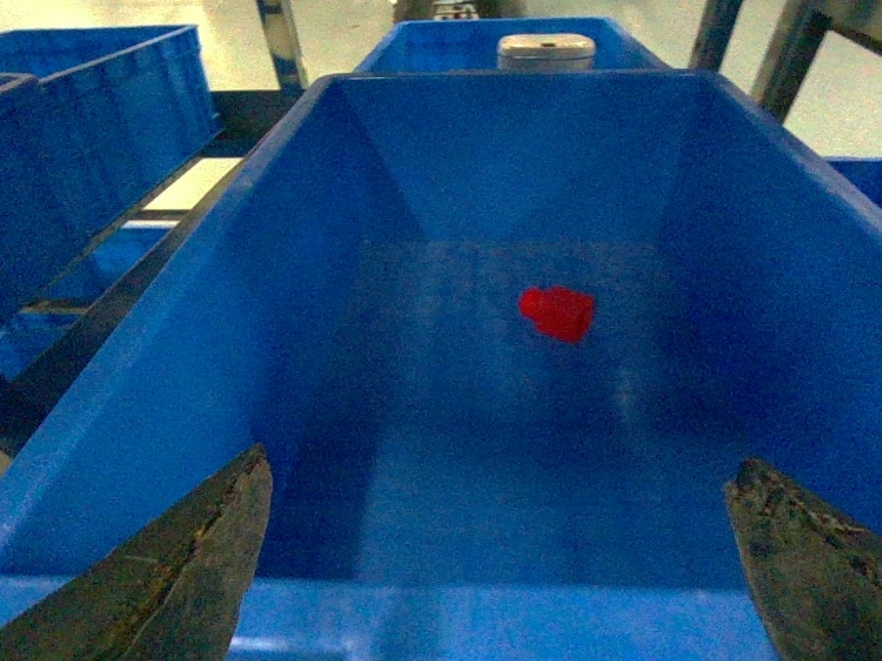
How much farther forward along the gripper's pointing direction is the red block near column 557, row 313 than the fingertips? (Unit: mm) 331 millimetres
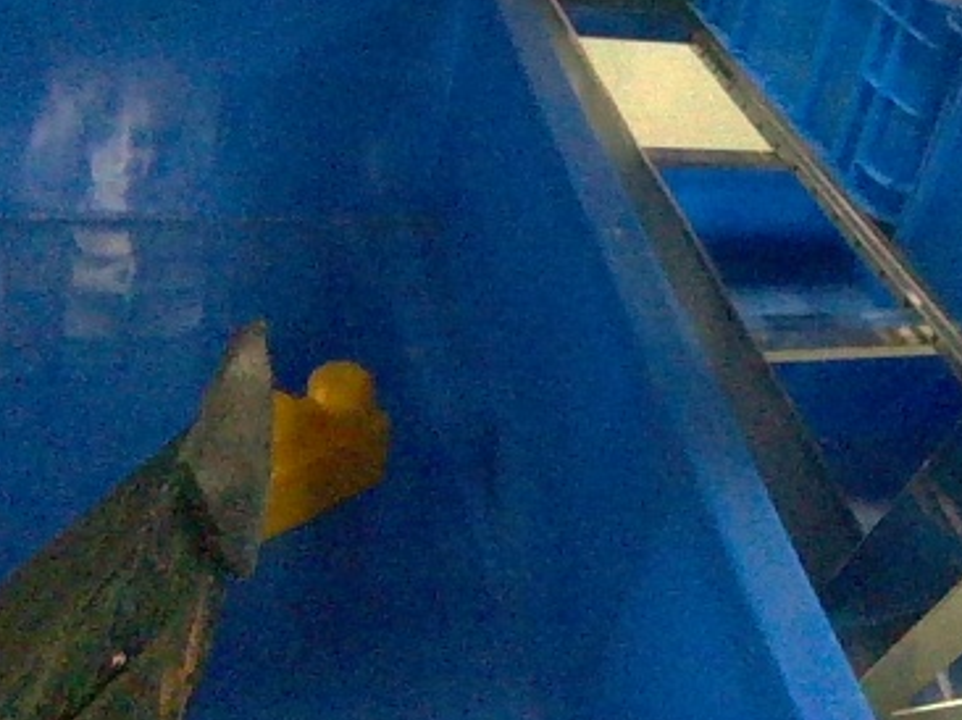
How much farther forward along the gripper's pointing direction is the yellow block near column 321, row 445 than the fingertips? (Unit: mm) 242 millimetres
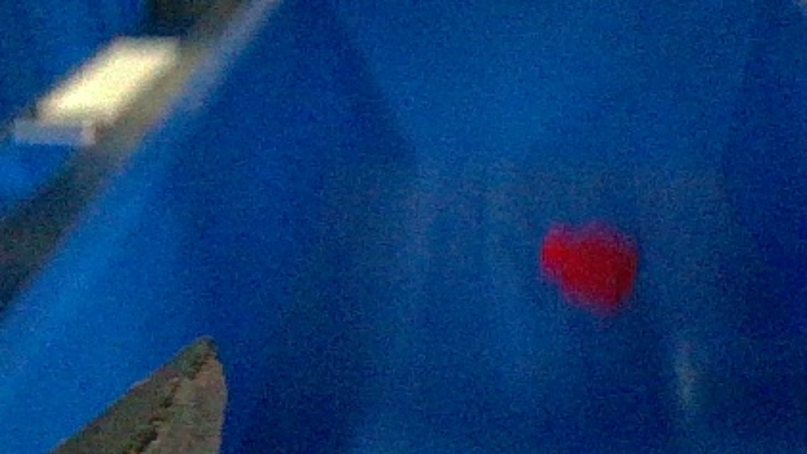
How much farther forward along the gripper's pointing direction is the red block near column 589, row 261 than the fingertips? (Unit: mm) 323 millimetres
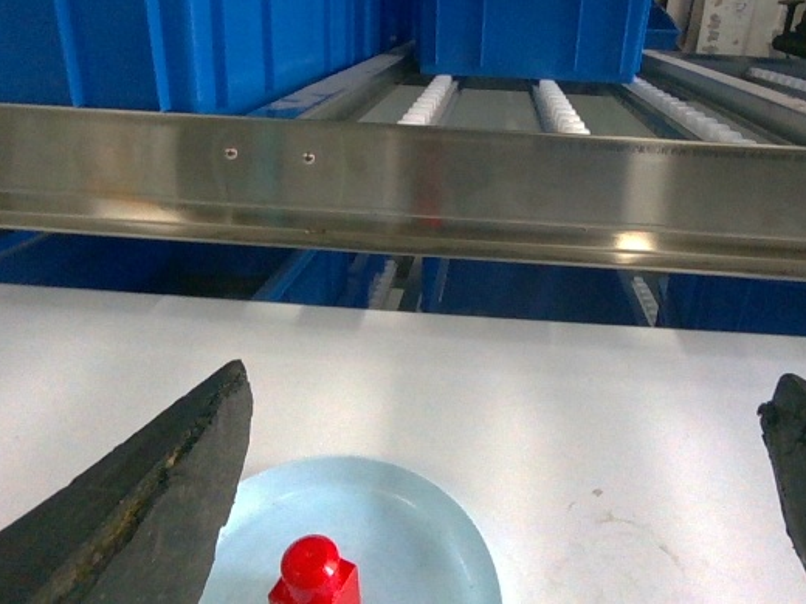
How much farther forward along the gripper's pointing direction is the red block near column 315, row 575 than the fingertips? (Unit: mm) 85 millimetres
